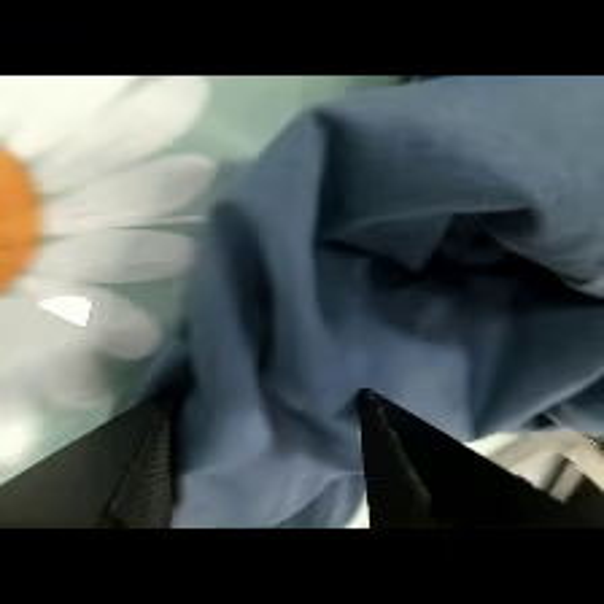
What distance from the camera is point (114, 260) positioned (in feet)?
0.49

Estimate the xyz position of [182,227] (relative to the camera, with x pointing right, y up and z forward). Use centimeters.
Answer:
(-2.4, 2.1, 16.0)

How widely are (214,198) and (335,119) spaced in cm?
3.6

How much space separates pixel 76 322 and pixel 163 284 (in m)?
0.02

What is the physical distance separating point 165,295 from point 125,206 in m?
0.03

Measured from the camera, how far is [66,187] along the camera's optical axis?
0.443 feet

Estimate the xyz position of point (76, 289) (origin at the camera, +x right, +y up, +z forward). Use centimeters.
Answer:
(-4.7, 0.5, 14.7)

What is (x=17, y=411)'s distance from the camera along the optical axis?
0.496 feet

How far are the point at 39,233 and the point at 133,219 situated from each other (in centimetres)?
2.2

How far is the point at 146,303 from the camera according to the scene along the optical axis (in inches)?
6.39

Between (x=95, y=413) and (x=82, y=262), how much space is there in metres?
0.04

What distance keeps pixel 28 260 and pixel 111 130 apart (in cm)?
3.2

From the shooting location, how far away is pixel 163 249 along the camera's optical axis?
0.16 m

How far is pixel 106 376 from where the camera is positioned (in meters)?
0.17

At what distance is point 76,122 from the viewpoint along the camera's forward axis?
0.13 meters

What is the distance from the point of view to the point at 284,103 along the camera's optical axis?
0.537ft

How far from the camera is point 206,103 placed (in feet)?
0.49

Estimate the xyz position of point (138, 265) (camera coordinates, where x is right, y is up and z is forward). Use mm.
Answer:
(-34, 11, 156)
